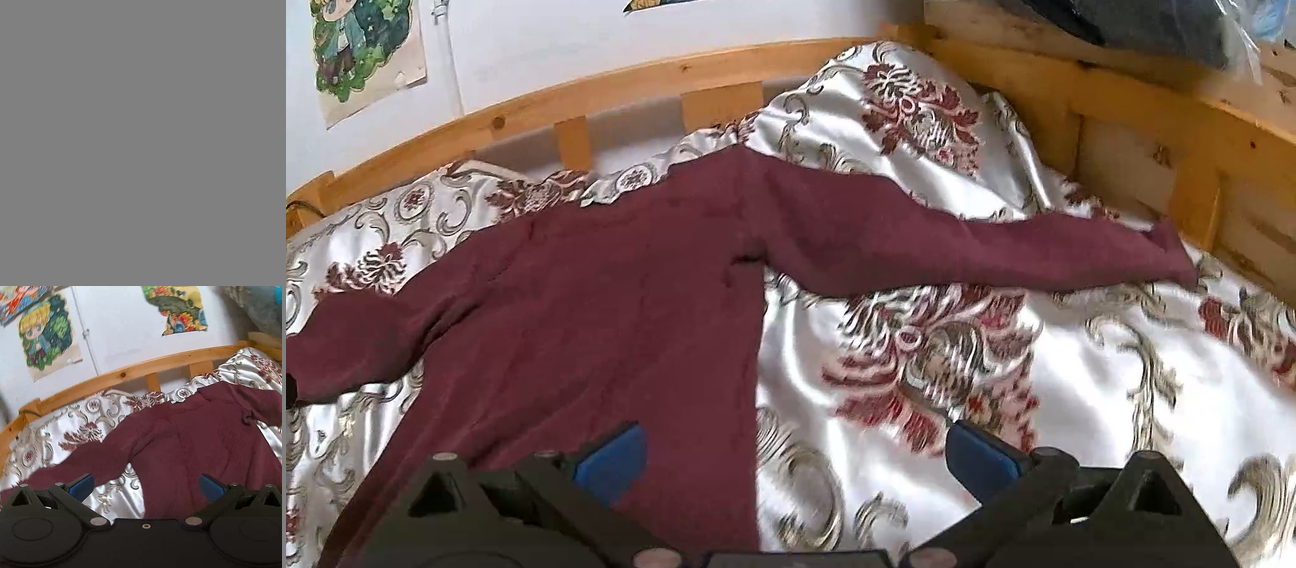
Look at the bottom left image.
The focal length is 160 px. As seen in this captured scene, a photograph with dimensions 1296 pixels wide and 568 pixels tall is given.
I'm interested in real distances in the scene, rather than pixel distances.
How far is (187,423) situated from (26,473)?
18.28 inches

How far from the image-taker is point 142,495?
0.320 metres

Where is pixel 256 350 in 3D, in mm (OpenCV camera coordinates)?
(467, -322, 485)

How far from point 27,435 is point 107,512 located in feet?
1.199

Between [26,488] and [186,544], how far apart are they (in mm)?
92

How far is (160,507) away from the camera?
273 mm

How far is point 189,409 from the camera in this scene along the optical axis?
0.496 metres

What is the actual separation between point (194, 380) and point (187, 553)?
655mm

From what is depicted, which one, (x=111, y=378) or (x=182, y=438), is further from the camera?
(x=111, y=378)

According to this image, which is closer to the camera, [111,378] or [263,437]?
[263,437]

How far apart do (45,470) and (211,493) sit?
35.8 cm

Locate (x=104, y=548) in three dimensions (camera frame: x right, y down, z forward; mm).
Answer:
(-13, 41, 43)

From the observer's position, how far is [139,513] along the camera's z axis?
0.278 m

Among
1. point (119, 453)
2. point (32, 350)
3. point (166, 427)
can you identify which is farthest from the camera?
point (32, 350)

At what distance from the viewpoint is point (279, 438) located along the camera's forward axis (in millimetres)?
299

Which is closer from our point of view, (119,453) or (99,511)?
(99,511)

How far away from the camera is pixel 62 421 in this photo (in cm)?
46.6

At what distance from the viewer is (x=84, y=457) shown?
35.8 centimetres

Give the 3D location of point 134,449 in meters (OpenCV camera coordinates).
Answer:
(-0.017, 0.061, 0.432)

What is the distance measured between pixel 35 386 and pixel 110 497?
2.004ft

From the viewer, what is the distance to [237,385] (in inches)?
18.39

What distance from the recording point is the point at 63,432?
17.18 inches

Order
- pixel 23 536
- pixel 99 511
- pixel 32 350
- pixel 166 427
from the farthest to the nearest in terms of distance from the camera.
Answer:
pixel 32 350, pixel 166 427, pixel 99 511, pixel 23 536
